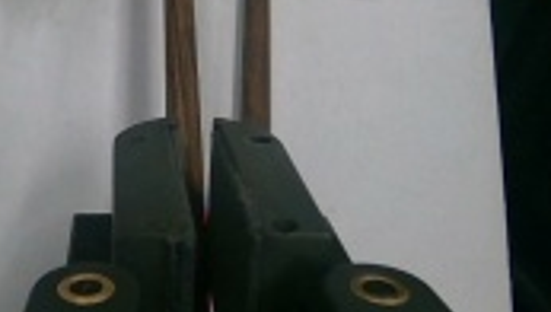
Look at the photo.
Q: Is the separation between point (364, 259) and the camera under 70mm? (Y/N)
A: N
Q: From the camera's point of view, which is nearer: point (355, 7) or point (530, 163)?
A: point (355, 7)
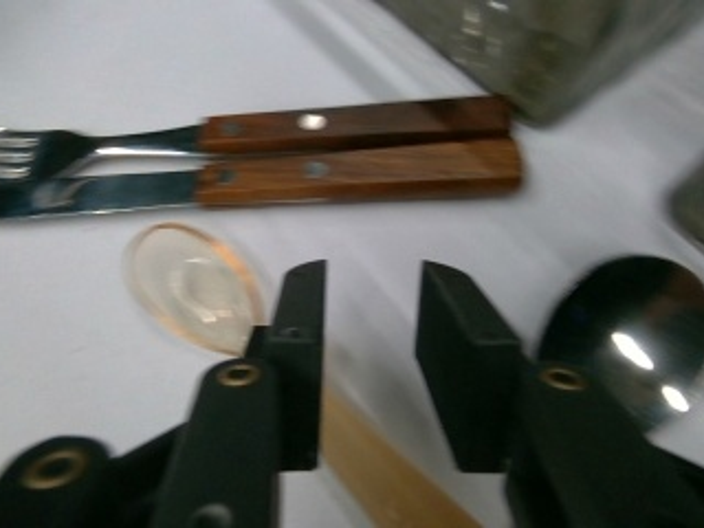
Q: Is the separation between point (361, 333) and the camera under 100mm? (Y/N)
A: N
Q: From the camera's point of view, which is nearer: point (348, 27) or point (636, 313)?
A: point (636, 313)
